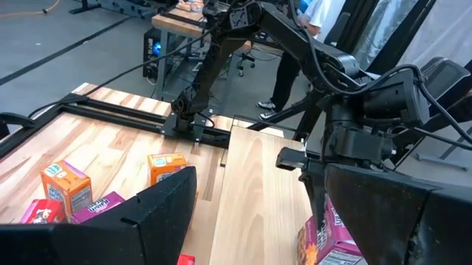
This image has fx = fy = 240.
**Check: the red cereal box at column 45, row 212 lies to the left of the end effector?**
yes

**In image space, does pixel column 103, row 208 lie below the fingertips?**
Yes.

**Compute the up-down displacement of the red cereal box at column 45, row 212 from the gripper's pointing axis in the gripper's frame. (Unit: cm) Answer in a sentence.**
That's 17.5 cm down, gripper frame.

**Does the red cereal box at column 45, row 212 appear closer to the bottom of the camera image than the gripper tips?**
Yes.

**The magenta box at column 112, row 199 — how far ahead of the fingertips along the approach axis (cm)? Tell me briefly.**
About 24.2 cm.

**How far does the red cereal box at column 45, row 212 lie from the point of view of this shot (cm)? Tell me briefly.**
Roughly 35.3 cm.

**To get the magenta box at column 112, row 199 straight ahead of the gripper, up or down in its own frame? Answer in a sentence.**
Move down.

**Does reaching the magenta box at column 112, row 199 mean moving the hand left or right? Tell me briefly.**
My answer: left.

